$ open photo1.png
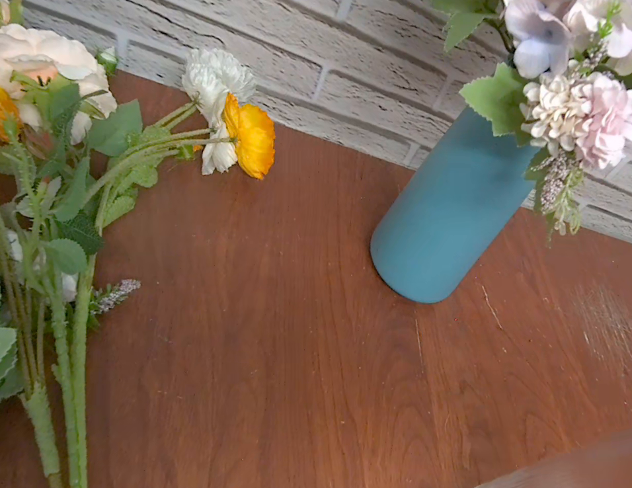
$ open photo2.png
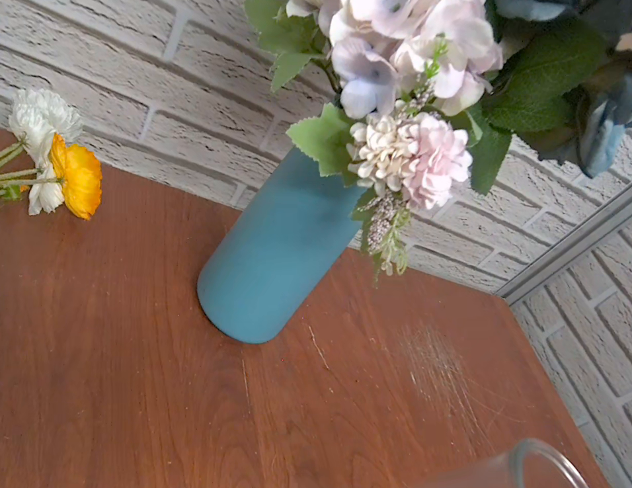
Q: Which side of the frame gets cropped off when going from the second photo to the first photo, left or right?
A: right
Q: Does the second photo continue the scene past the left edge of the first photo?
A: no
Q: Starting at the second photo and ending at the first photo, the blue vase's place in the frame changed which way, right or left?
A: right
